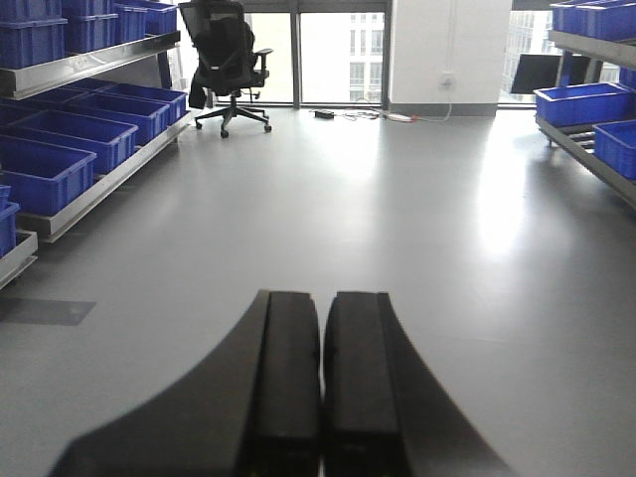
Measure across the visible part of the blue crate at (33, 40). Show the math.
Real size ≈ 15.1 cm
Edge pixels: (32, 21), (35, 63)
Size in pixels = √((35 - 32)² + (63 - 21)²) = 42 px
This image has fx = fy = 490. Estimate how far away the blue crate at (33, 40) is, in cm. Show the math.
Distance = focal length · real size / size in pixels = 490 · 15.1 / 42 = 176.2 cm
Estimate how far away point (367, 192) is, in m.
2.594
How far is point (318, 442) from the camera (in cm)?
8.2
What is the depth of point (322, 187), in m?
2.684
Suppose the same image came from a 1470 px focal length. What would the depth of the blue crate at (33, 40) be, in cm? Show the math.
Distance = focal length · real size / size in pixels = 1470 · 15.1 / 42 = 528.5 cm
